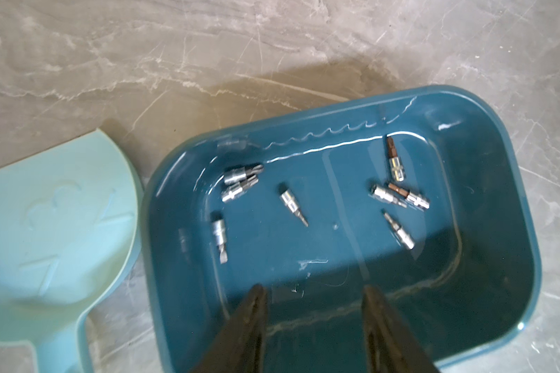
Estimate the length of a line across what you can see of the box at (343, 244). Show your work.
Physical span ≈ 24.7 cm
Edges: (147, 282), (529, 209)
Span in the image = √((529 - 147)² + (282 - 209)²) = 389 px
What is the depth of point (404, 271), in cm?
21.2
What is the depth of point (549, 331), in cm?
22.2
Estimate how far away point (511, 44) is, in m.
0.243
